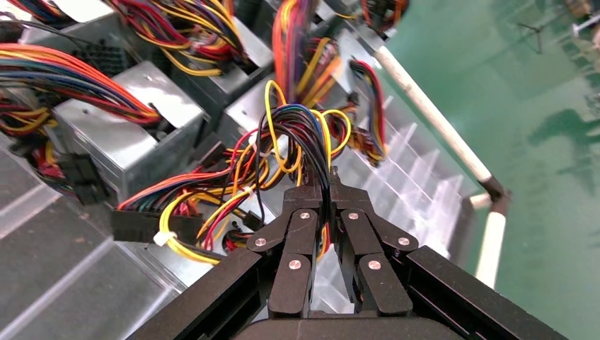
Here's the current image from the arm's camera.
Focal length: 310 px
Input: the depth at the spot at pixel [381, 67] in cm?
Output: 60.7
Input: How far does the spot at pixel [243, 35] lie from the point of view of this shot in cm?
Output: 32.4
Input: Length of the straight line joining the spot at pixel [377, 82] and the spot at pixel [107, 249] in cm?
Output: 36.9
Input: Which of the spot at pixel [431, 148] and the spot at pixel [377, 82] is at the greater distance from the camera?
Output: spot at pixel [431, 148]
